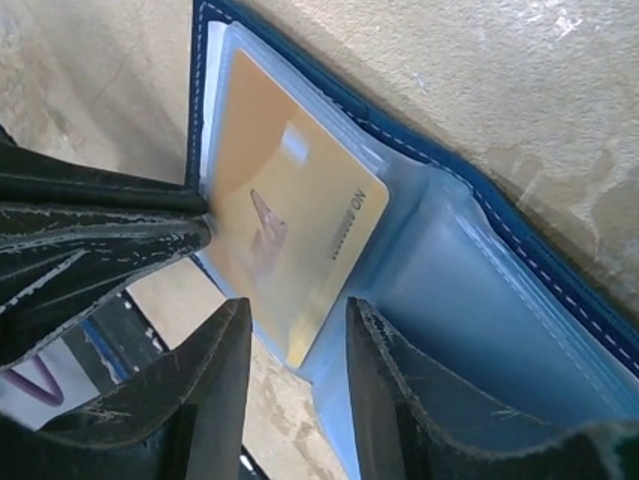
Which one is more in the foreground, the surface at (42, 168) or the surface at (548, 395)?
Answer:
the surface at (548, 395)
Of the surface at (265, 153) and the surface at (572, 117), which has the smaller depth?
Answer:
the surface at (572, 117)
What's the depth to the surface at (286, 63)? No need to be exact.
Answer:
0.14 m
